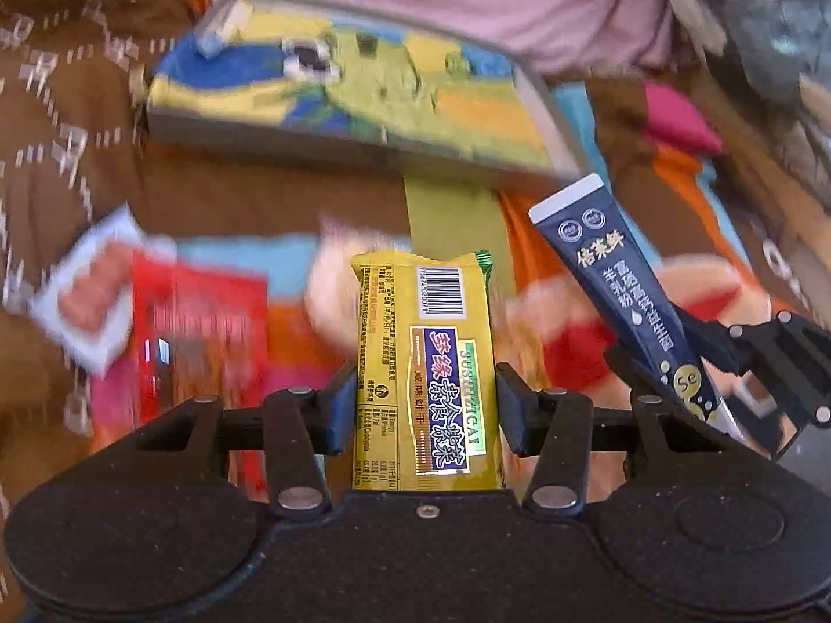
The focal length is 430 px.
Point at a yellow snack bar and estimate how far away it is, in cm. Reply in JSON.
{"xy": [428, 430], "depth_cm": 13.1}
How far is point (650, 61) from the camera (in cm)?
51.6
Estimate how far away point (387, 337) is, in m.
0.147
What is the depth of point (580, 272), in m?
0.199
